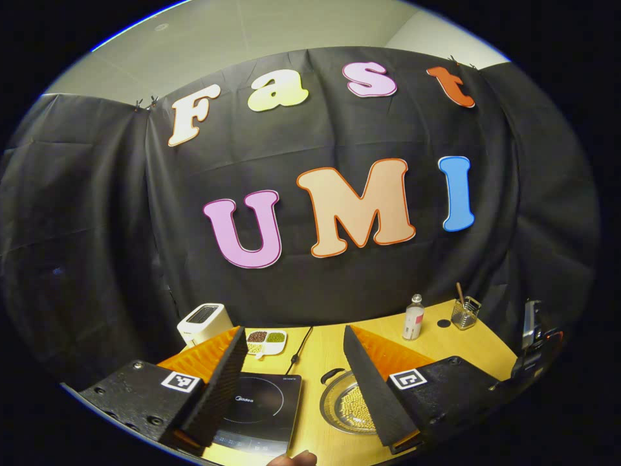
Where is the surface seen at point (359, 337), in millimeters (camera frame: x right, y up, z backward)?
(36, -83, -125)

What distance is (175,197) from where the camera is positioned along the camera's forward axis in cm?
71.0

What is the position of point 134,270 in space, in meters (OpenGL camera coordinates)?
(-0.722, -0.173, -0.610)

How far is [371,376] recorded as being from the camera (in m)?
0.080

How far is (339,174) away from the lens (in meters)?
0.604

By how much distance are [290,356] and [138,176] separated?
3.472ft

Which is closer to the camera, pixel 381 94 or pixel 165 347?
pixel 381 94

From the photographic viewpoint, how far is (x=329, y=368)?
0.484m

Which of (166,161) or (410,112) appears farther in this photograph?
(166,161)

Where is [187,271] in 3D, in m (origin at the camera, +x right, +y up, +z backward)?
(-0.516, -0.185, -0.751)

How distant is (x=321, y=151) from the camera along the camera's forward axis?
0.611m

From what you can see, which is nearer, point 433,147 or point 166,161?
point 433,147

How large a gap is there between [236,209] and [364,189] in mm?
434

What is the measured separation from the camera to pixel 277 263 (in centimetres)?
69.0

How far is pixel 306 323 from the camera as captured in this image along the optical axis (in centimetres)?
73.7

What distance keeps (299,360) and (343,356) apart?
140 mm

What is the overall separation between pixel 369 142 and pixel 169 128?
0.880 meters

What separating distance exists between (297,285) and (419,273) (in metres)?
0.440

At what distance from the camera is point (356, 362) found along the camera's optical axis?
0.108 metres

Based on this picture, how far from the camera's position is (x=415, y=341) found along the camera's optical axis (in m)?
0.515

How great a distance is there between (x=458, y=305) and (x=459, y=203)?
1.313ft
